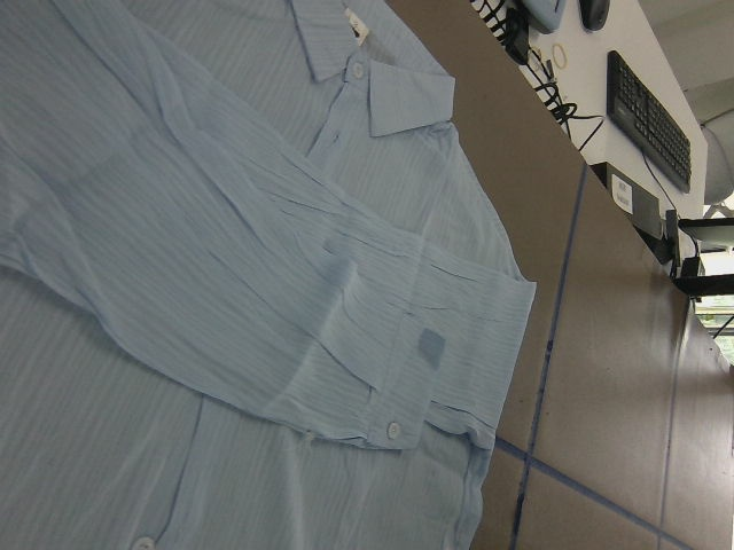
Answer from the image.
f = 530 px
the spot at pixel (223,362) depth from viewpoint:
33.1 cm
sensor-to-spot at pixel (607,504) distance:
69.4 cm
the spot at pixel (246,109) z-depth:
35.8 cm
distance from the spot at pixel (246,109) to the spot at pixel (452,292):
24.6 cm
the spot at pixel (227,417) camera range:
33.2 cm
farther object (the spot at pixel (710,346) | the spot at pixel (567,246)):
the spot at pixel (710,346)
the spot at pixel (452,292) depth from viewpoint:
49.5 cm
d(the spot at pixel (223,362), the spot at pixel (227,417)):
3.4 cm
